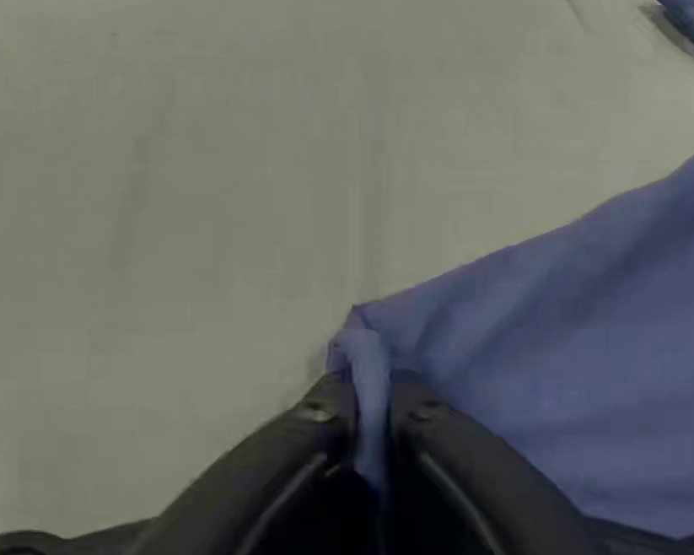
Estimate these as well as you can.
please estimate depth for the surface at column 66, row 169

0.155 m.

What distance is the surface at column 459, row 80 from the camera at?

0.165 m.

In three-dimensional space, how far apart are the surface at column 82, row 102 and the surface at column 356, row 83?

0.113 m.

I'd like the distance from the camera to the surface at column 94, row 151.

0.157 m.

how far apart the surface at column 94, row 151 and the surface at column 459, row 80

0.140 m.

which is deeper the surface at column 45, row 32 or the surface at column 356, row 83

The surface at column 45, row 32.

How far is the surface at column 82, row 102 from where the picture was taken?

0.168 m.

